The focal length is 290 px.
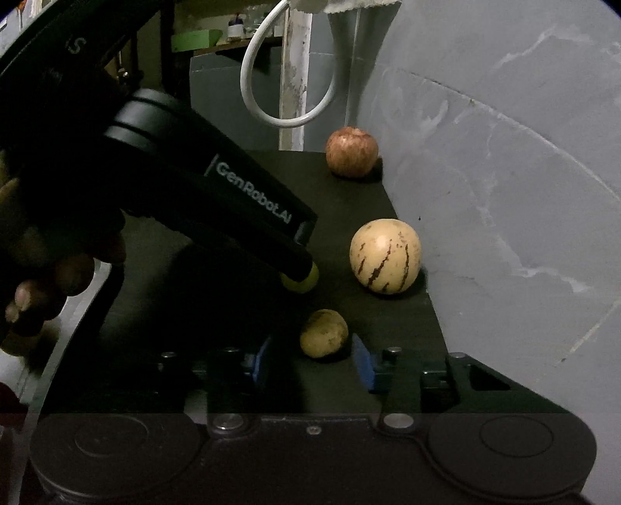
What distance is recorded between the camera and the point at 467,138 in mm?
159

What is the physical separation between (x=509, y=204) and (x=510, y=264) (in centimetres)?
3.1

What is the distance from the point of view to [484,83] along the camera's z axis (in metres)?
0.13

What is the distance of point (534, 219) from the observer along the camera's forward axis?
10.6cm

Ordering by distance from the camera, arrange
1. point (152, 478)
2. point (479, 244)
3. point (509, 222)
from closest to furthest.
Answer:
point (152, 478)
point (509, 222)
point (479, 244)

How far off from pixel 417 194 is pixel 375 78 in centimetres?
23.2

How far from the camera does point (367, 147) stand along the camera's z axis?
1.001 ft

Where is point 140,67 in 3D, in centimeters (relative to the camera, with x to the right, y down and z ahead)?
(-87.7, -100.5, 100.3)

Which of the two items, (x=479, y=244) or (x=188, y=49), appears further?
(x=188, y=49)

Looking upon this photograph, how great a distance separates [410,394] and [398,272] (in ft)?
0.41

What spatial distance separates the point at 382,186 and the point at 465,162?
0.577 feet

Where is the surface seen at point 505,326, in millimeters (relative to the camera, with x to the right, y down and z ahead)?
(100, 31, 126)

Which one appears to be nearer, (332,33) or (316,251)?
(316,251)

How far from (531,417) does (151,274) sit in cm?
24.3

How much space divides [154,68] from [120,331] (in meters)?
1.79

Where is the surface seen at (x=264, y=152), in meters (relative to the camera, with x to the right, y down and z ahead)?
(-0.070, -0.161, 0.379)

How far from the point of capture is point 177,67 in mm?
1374

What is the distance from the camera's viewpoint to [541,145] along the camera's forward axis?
95 millimetres

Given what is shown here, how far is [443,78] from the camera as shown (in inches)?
6.89

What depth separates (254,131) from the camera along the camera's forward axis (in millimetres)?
958

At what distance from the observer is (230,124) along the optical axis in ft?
3.05

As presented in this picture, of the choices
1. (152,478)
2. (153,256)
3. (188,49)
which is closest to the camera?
(152,478)

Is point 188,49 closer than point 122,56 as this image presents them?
No
